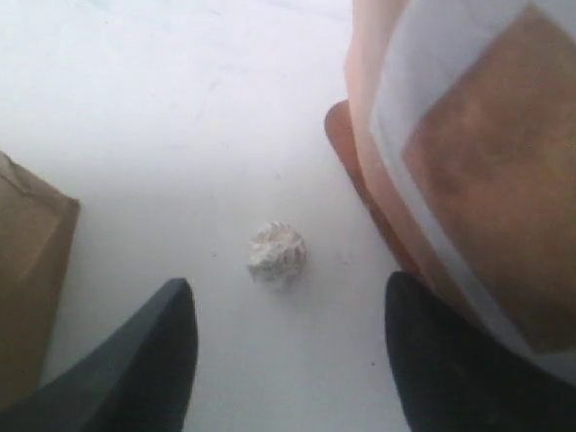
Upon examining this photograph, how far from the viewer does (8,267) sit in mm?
141

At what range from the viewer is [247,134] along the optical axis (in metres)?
0.164

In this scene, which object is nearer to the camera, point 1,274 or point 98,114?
point 1,274

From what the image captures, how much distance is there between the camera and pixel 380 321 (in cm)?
10.9

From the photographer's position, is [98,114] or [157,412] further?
[98,114]

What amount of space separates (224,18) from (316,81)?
0.149ft

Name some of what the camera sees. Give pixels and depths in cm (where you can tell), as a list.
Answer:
- small crumpled white scrap (277, 253): 15.0 cm
- brown pouch (477, 155)
- bag (4, 273): 14.0 cm

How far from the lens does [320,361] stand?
14.0 centimetres

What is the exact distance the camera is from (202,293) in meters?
0.149

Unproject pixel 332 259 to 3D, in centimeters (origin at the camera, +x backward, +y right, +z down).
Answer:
(-14.8, 1.3, 1.3)

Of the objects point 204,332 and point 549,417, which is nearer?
point 549,417

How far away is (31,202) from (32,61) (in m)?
0.067

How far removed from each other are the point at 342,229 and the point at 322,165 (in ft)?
0.073

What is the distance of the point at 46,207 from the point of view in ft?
0.513

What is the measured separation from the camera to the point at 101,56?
0.180 metres

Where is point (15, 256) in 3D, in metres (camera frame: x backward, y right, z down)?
(-0.144, -0.080, 0.012)

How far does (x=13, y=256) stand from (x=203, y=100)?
0.078m

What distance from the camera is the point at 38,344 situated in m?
0.149
